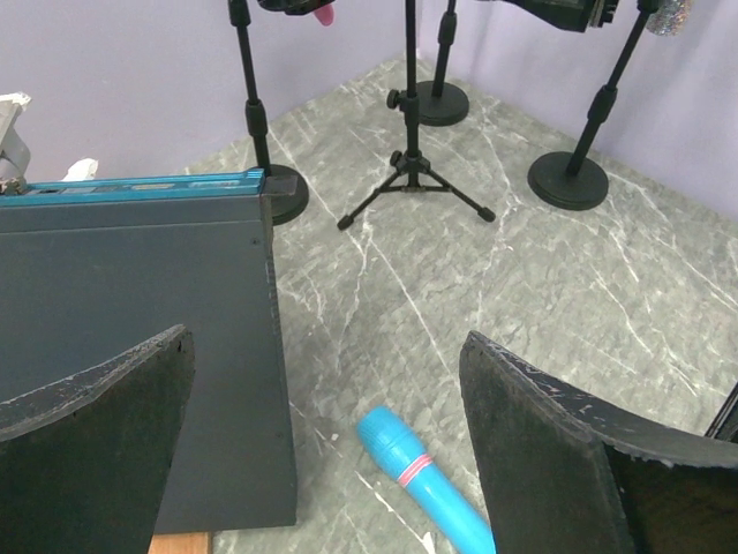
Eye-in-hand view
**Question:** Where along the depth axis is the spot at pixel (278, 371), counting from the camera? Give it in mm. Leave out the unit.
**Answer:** 344

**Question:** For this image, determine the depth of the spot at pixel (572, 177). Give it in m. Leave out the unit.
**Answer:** 0.710

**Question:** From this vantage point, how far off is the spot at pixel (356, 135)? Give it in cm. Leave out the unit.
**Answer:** 77.9

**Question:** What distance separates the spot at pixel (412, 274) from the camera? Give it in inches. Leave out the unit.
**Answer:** 24.3

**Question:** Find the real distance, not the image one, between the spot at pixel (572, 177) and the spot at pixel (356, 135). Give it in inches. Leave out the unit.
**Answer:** 12.7

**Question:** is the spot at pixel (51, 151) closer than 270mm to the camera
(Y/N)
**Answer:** N.

